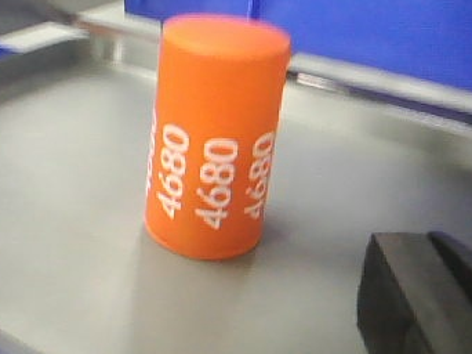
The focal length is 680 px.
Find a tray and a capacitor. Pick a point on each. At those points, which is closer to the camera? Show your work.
Tray: at (13, 191), depth ≈ 29.4 cm
Capacitor: at (215, 134), depth ≈ 24.1 cm
Depths: 24.1 < 29.4
Answer: capacitor
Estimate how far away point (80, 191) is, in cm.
29.8
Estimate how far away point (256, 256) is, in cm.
26.7
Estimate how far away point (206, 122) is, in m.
0.239
